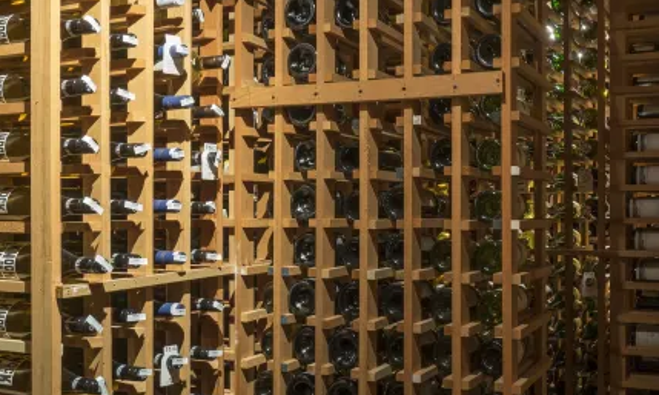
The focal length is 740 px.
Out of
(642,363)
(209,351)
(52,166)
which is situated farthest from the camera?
(642,363)

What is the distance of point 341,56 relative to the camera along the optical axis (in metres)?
2.64

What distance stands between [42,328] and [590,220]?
249cm

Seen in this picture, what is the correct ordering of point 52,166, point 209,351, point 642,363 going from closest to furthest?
point 52,166 < point 209,351 < point 642,363

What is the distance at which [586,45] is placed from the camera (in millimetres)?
3730

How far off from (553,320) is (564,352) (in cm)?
18

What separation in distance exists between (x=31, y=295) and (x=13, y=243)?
24 cm

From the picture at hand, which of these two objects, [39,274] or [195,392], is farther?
[195,392]

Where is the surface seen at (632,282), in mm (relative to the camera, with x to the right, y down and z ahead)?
(1344, 376, 3104)

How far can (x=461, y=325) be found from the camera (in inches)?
89.2

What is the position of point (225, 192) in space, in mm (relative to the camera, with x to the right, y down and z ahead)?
(-354, -17, 2713)

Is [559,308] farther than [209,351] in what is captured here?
Yes

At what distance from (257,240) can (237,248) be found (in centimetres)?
12

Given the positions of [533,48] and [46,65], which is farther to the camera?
[533,48]

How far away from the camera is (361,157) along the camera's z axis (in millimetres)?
2403

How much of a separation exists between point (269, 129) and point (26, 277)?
92 centimetres

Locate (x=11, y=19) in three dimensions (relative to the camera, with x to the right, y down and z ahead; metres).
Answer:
(-0.84, -0.48, 2.16)

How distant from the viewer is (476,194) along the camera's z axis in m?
2.62

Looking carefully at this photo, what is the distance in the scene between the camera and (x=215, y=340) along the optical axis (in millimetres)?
2549

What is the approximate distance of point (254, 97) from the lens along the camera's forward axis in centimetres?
257

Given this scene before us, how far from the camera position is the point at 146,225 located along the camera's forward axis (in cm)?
223

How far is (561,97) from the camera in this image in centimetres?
335

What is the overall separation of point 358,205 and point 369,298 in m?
0.32
